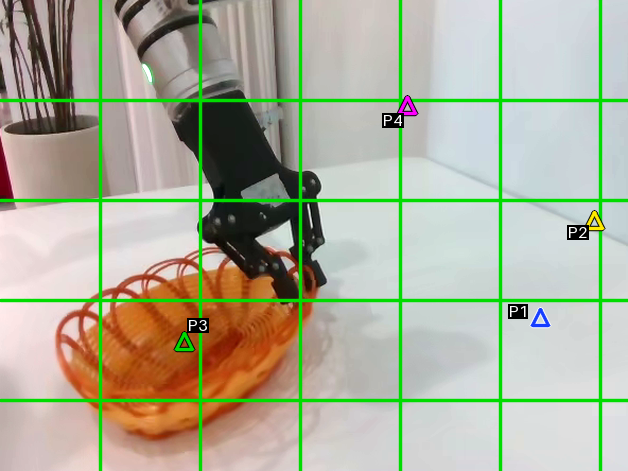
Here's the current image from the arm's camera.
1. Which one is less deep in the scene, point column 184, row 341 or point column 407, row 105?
Point column 184, row 341
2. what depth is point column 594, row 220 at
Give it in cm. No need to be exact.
60 cm
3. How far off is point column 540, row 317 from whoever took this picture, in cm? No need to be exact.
45 cm
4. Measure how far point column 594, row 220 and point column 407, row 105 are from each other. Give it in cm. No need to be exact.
65 cm
